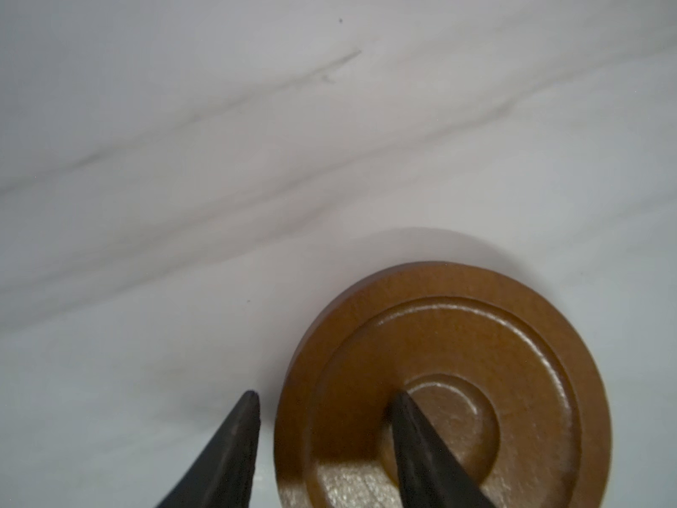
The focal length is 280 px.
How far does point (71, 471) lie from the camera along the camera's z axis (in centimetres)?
9.9

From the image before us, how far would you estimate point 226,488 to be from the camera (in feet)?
0.219

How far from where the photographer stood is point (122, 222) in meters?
0.095

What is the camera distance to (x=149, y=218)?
9.6 cm

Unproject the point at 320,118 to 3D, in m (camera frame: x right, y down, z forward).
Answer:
(-0.007, -0.044, 0.098)

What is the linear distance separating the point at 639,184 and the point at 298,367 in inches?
5.25

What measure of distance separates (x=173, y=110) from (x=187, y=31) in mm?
26

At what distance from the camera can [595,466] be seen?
0.097m

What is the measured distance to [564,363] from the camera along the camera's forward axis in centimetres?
9.6

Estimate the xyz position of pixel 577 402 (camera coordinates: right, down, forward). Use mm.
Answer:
(77, 44, 97)

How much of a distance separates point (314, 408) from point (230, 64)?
0.112 meters

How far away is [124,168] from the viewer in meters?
0.094

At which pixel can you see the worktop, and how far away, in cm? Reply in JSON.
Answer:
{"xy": [319, 153], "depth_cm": 9.8}

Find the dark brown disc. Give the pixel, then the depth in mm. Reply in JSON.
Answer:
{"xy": [539, 352], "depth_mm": 97}

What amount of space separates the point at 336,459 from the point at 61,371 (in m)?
0.100

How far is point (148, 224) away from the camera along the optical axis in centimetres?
9.6
